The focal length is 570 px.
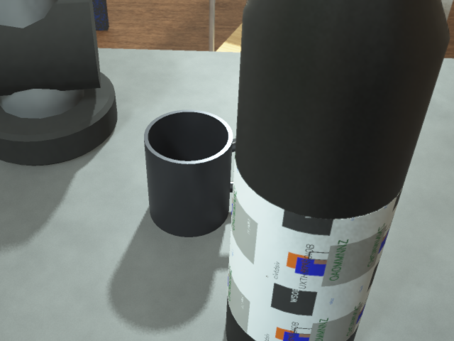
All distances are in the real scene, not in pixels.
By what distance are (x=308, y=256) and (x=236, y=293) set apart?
75mm

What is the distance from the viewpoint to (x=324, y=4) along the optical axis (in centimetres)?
21.0

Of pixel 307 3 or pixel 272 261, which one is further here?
pixel 272 261

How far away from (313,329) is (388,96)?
0.511 feet

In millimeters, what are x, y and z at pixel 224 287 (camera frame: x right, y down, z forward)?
(-2, 87, 423)

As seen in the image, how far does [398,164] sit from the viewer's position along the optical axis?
0.834 feet

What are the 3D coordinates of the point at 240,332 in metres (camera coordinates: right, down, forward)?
(0.008, 0.101, 0.356)

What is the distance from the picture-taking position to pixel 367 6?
207mm

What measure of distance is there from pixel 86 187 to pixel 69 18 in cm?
14.3

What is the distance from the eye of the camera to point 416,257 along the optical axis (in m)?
0.451

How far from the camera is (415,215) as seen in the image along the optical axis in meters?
0.487

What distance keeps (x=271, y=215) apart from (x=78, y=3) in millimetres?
281

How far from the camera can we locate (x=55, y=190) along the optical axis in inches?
19.53

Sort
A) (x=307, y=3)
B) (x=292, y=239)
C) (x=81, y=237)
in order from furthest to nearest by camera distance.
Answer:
(x=81, y=237) → (x=292, y=239) → (x=307, y=3)

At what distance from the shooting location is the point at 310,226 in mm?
268

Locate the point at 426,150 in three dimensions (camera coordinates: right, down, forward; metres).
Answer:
(0.194, -0.020, 0.555)

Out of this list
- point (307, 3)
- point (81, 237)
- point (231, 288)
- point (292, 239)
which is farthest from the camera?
point (81, 237)

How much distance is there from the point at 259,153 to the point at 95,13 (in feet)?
7.154

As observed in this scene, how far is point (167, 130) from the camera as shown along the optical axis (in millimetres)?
462

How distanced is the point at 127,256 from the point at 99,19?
2.019 m

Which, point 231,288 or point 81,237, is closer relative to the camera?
point 231,288

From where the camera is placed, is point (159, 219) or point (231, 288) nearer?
point (231, 288)

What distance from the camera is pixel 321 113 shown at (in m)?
0.226
